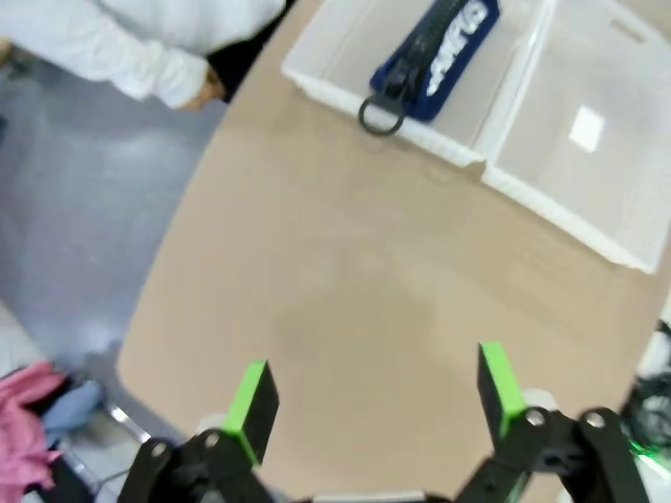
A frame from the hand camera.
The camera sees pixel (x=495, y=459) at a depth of 7.8 cm.
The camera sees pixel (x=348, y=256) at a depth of 40.3 cm.
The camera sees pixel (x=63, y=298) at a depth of 152.1 cm.
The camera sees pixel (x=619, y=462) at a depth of 6.6 cm.
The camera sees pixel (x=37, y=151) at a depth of 157.3 cm.
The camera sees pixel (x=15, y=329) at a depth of 159.5 cm.
